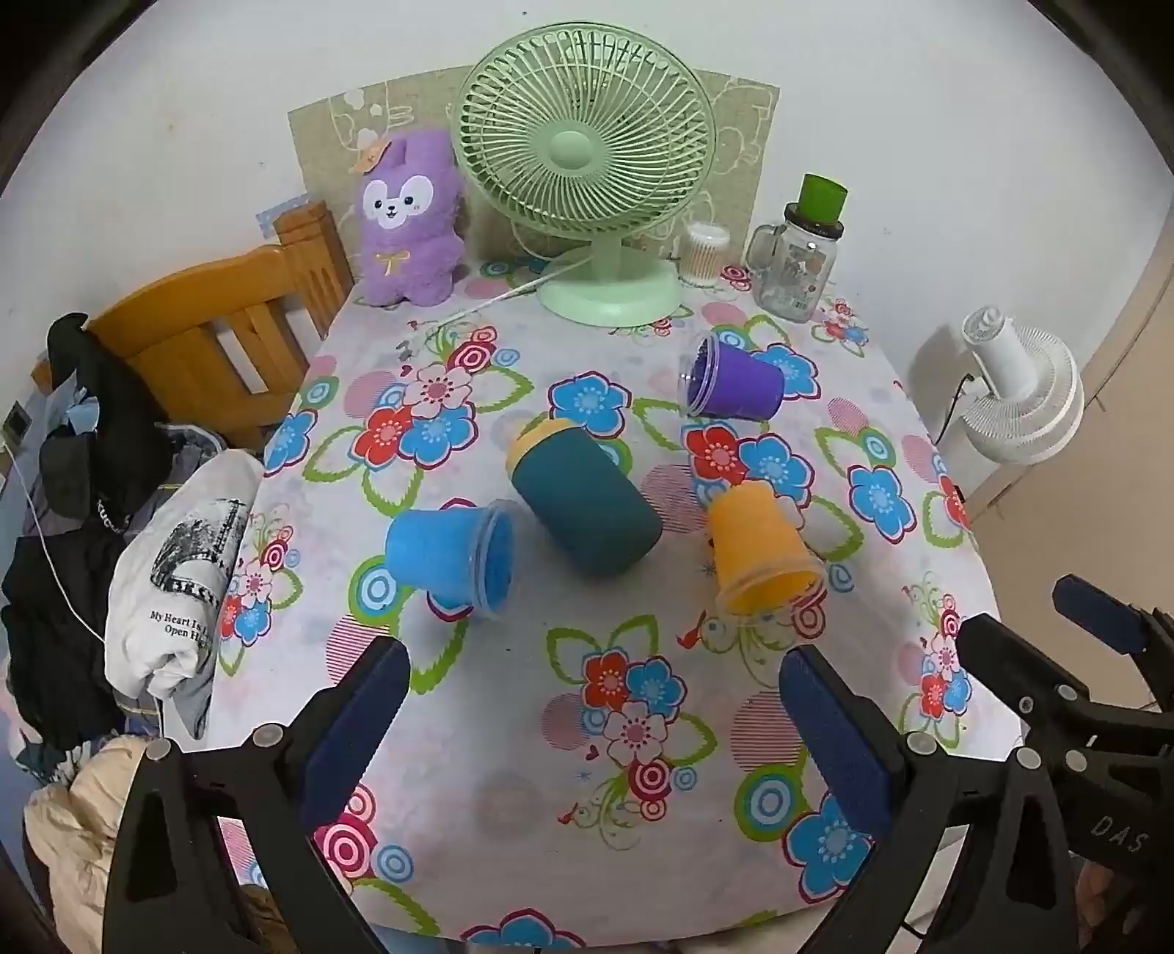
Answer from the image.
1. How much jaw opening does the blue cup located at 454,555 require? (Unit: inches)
around 2.4 in
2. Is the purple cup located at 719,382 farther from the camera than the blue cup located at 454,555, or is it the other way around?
the purple cup
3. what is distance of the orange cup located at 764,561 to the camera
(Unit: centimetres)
around 25.7 cm
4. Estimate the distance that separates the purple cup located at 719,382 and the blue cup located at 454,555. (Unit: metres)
around 0.245 m
